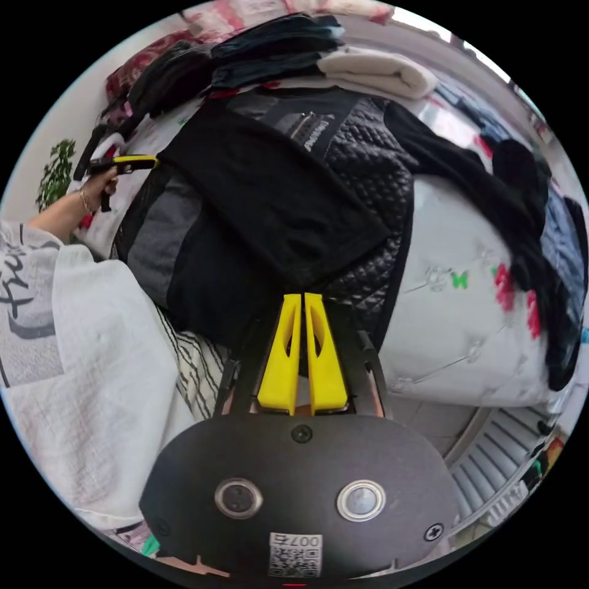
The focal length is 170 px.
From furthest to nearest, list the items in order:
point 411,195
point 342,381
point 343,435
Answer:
point 411,195 > point 342,381 > point 343,435

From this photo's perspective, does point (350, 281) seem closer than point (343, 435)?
No

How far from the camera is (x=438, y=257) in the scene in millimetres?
153

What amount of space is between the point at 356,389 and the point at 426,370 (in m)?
0.159

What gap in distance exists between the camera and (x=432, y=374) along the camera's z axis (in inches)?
5.91

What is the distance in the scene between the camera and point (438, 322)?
0.487ft

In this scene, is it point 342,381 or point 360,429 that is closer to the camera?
point 360,429

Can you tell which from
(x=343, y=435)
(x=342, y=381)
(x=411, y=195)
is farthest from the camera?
(x=411, y=195)

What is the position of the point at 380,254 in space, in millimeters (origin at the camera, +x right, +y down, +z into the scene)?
(82, -44, 153)

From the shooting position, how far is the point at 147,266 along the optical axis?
0.623 ft

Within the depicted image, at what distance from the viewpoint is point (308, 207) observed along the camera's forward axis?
16.1 centimetres

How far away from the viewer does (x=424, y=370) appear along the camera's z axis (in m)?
0.152

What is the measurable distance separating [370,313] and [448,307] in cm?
10.1

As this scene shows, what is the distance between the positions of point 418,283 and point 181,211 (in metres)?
0.313

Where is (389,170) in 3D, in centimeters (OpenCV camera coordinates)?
(10.3, -14.3, 14.2)

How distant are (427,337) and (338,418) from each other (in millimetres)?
164

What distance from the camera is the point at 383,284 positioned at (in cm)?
15.2

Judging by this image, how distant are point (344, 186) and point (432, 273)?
13.4 centimetres

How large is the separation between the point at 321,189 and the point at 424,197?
0.133 metres

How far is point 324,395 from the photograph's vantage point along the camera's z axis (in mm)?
60

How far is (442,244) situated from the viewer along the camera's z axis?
0.500ft

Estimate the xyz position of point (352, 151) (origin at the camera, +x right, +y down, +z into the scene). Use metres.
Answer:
(0.067, -0.177, 0.153)
